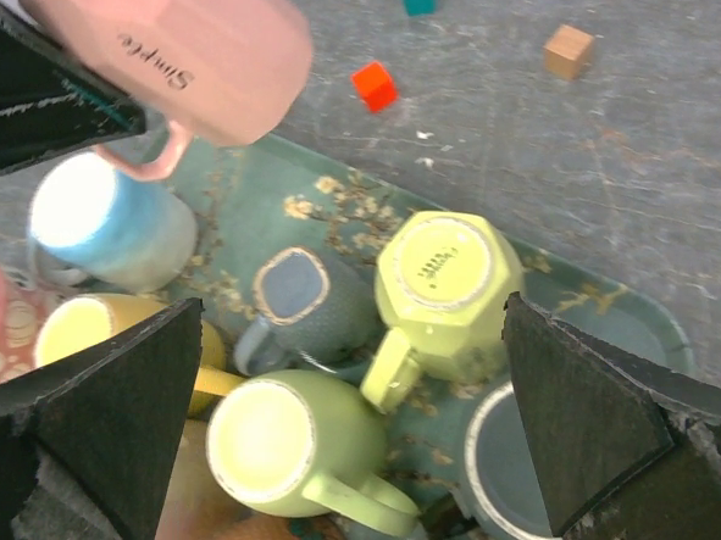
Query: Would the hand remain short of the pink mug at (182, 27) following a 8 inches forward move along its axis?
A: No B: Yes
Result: A
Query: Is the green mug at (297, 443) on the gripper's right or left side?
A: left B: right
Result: A
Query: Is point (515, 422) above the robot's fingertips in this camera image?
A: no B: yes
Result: A
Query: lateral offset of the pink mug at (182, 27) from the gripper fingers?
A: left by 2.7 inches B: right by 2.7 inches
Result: A
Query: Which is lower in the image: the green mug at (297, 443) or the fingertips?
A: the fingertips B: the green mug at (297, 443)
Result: B
